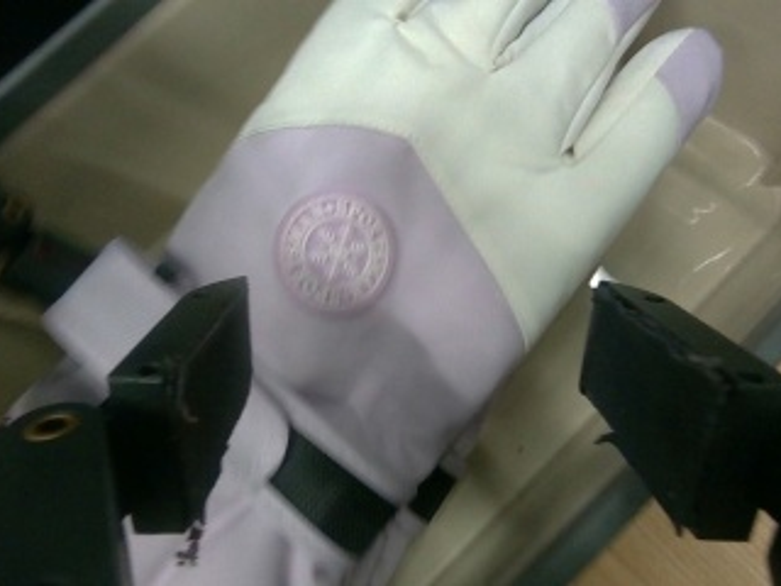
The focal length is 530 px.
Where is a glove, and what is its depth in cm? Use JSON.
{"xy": [450, 152], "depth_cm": 13.1}
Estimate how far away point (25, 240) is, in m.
0.141
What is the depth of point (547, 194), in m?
0.128
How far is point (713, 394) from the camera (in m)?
0.064
